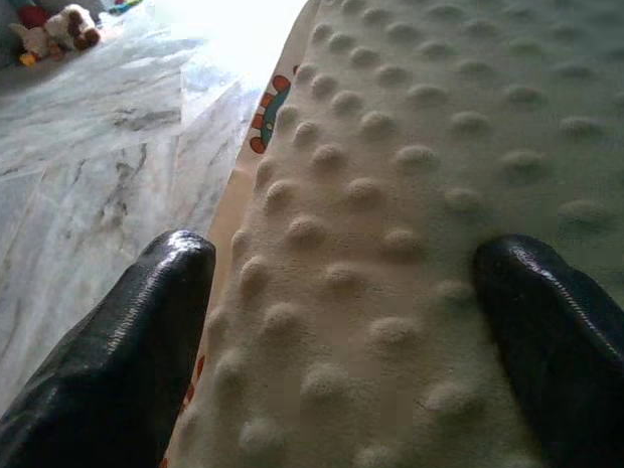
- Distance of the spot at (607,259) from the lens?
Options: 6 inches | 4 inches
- 4 inches
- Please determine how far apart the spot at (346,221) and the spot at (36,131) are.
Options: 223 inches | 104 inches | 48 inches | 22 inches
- 48 inches
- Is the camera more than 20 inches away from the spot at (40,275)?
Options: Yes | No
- Yes
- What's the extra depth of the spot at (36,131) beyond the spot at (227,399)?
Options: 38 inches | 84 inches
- 38 inches
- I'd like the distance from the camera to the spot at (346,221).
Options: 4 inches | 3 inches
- 4 inches
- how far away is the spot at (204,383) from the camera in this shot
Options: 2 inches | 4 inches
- 4 inches
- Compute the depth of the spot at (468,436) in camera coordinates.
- 3 inches
